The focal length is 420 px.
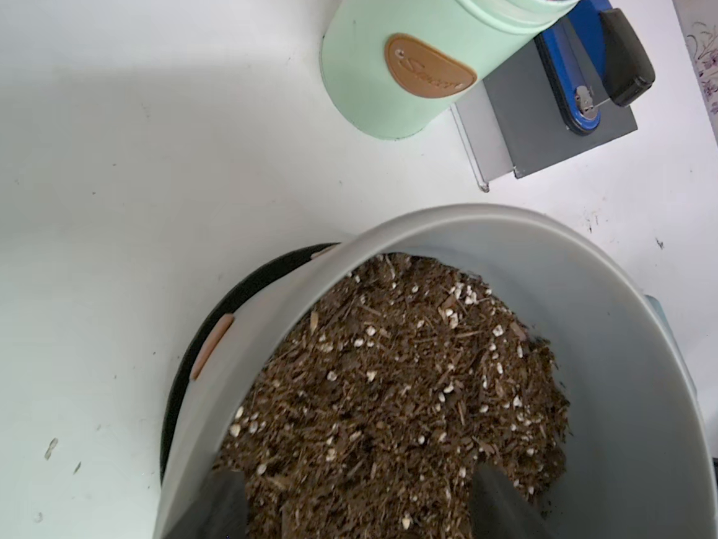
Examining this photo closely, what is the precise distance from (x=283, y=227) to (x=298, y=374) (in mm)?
128

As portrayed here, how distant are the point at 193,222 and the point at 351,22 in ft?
0.506

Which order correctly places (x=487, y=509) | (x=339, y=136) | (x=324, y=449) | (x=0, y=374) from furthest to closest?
(x=339, y=136)
(x=0, y=374)
(x=324, y=449)
(x=487, y=509)

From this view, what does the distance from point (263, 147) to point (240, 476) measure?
0.759 ft

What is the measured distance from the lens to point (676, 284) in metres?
0.450

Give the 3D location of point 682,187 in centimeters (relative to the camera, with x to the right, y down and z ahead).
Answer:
(37.4, -8.9, 47.5)

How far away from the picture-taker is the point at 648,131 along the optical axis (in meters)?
0.459

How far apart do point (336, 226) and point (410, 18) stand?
13.5cm

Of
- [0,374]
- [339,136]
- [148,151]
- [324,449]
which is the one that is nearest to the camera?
[324,449]

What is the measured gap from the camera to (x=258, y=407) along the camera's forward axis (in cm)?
17.3

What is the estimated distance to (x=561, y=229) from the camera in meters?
0.145

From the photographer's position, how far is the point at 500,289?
0.689 ft

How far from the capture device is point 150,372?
0.807ft

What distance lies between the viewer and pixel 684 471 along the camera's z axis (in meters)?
0.171

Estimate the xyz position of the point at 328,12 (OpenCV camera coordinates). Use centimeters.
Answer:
(-2.4, -18.6, 31.5)

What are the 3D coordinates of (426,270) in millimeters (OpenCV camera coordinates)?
(32, 0, 198)

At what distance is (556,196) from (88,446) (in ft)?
1.315

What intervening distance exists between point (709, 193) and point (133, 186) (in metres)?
0.611

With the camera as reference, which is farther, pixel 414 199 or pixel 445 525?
pixel 414 199

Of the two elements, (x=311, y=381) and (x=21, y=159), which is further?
(x=21, y=159)

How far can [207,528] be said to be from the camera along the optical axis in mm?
76

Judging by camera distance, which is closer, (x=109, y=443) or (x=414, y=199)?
(x=109, y=443)

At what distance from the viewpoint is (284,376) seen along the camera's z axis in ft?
0.587
